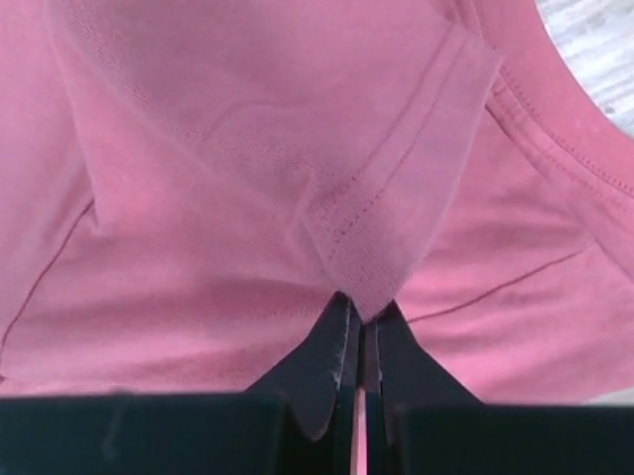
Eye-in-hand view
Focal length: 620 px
For the spot at pixel (571, 379) and the spot at pixel (356, 44), which is farther from the camera?
=> the spot at pixel (571, 379)
what is distance of the spot at pixel (211, 77) to the camera
Report lengths in inches.
=> ~9 in
The spot at pixel (84, 464) or the spot at pixel (606, 299), which one's closer?
=> the spot at pixel (84, 464)
I want to know how far the spot at pixel (604, 219) is from the camera. Report lengths in inches.
=> ~9 in
Give me the range from the camera to the spot at pixel (63, 69). Report lengths in inches.
=> ~9 in
distance the spot at pixel (606, 299) and the spot at pixel (211, 77)
Report lengths in inches.
=> ~7 in
What distance separates the spot at pixel (604, 219) from the spot at pixel (356, 44) in inches?
=> ~5 in
